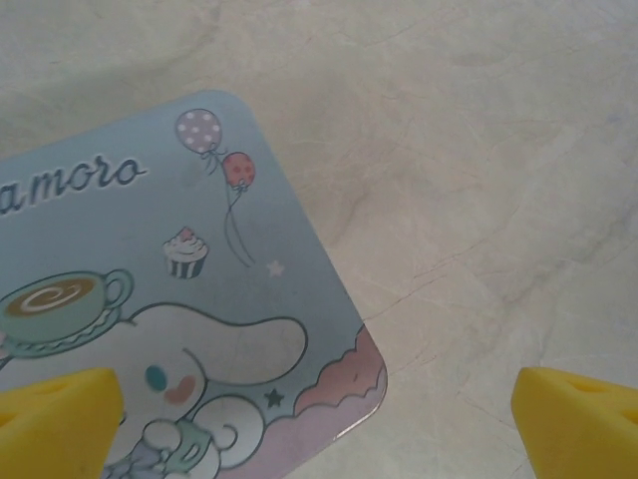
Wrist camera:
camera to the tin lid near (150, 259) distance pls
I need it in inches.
Approximately 4.9 inches

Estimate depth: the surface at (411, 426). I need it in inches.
Approximately 8.1 inches

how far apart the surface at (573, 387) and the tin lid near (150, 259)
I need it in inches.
Approximately 4.6 inches

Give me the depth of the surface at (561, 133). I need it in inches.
Approximately 10.7 inches

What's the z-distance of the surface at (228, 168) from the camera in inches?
Approximately 5.4 inches

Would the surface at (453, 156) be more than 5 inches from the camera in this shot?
Yep

